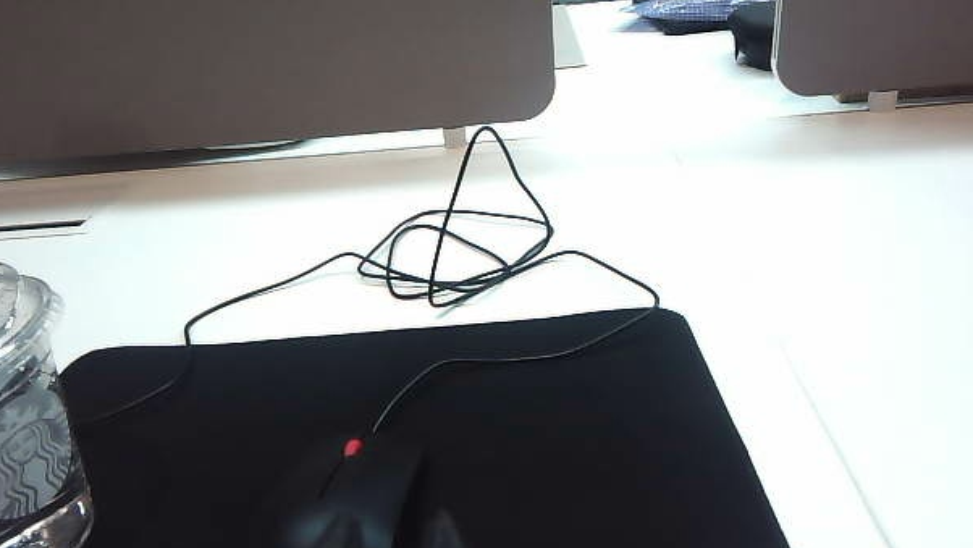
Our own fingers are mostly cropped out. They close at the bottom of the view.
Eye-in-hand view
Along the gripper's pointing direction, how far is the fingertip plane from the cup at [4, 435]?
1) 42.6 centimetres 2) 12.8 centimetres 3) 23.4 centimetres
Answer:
2
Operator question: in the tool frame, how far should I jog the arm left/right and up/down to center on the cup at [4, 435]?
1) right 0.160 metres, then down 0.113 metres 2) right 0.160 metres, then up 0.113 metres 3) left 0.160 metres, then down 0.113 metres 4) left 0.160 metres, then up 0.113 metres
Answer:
3
